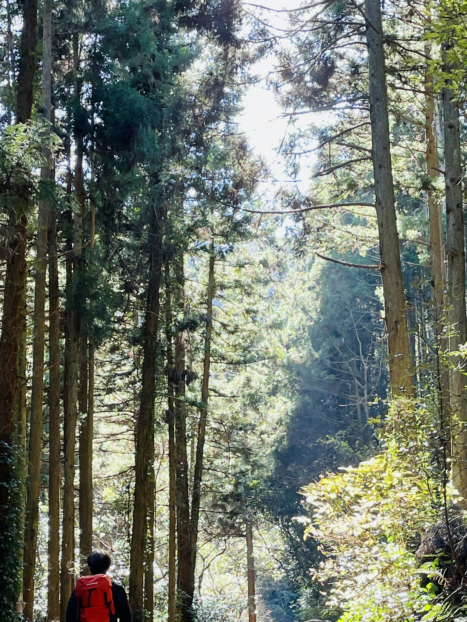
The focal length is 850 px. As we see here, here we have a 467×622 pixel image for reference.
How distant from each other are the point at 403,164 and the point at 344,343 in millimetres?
26871

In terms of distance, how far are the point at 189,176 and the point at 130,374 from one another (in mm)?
6999

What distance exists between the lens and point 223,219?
22762 mm

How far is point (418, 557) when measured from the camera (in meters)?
8.52

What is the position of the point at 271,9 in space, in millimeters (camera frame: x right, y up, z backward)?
(684, 5356, -15622)

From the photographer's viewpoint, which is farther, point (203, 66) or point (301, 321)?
point (301, 321)

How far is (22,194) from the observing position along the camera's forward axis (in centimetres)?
1207

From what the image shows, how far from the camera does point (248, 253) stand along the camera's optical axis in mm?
26743

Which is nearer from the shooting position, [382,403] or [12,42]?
[382,403]

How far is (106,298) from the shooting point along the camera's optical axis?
1980 centimetres

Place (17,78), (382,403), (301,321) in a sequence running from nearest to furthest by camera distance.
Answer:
1. (382,403)
2. (17,78)
3. (301,321)

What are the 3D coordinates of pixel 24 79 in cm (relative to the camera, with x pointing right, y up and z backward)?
(-382, 422, -1604)

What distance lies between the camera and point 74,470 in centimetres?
2425

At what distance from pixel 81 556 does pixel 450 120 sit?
12.2 m

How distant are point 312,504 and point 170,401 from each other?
11948mm

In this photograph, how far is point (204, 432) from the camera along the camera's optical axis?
1006 inches

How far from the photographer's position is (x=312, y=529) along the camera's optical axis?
1130 centimetres

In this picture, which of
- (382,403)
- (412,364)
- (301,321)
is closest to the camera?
(382,403)

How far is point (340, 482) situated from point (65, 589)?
30.8 feet

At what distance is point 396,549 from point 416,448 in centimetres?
153

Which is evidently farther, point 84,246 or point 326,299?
point 326,299

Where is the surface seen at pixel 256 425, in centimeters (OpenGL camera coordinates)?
(90, -447, -3262)

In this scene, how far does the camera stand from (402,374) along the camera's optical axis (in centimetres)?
1350
